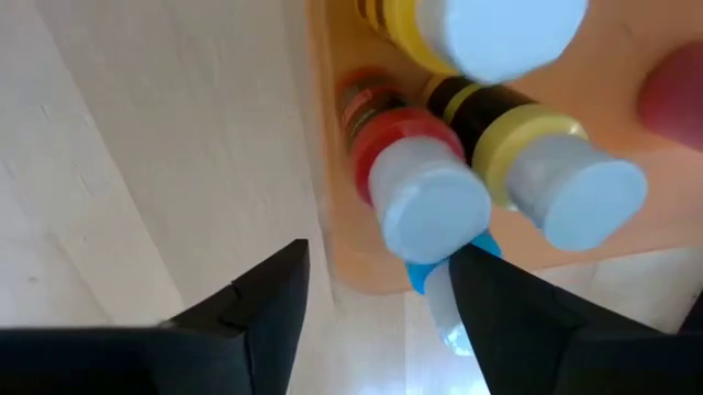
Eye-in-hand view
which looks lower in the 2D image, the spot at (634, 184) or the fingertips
The fingertips
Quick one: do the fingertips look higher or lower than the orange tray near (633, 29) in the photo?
Lower
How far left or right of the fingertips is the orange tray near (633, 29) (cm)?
12.4 right
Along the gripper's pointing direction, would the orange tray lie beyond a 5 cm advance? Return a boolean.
True
